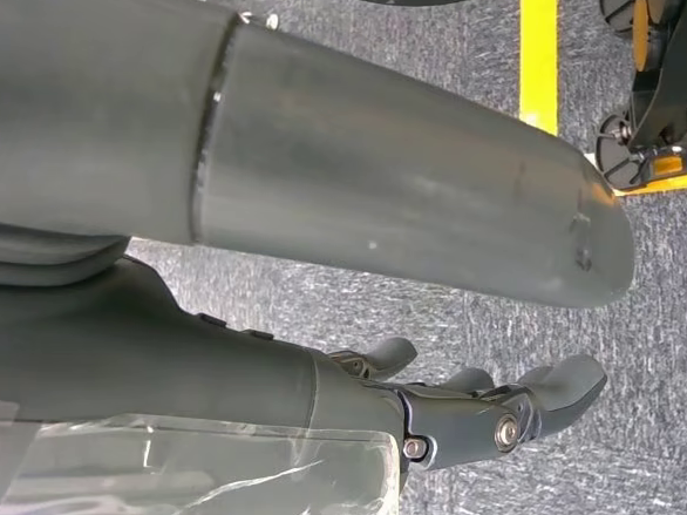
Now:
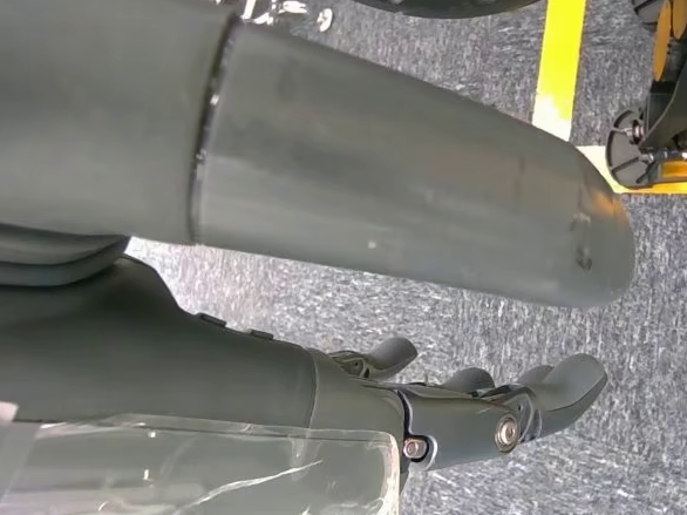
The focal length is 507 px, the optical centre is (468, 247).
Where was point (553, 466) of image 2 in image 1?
[583, 483]
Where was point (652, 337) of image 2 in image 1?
[667, 336]
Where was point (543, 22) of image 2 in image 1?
[518, 44]
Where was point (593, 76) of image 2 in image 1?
[574, 88]
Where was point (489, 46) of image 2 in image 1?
[468, 72]
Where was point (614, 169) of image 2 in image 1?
[606, 174]
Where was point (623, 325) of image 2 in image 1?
[635, 328]
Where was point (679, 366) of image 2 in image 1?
out of view
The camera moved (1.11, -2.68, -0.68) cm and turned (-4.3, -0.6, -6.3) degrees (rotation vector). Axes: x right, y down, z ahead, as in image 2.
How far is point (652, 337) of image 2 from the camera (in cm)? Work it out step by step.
In image 1: (667, 336)
Lens distortion: small
Without the rotation = (667, 336) rotated by (4.3, 0.6, 6.3) degrees = (662, 319)
Parallax in y = 319 - 337 = -18 px
Pixels from centre = 319 - 247 = 72 px
Depth = (focal length * move down - pixels from centre * move ahead) / parallax = (507 * (-2.68) - 72 * (-0.68)) / (-18) = (-1358.76 - (-48.96)) / (-18) = -1309.8 / (-18) = 72.8 cm
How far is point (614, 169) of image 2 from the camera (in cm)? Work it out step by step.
In image 1: (606, 174)
Lens distortion: small
Without the rotation = (606, 174) rotated by (4.3, 0.6, 6.3) degrees = (623, 151)
Parallax in y = 151 - 169 = -18 px
Pixels from centre = 151 - 247 = -96 px
Depth = (focal length * move down - pixels from centre * move ahead) / parallax = (507 * (-2.68) - (-96) * (-0.68)) / (-18) = (-1358.76 - 65.28) / (-18) = -1424.04 / (-18) = 79.1 cm
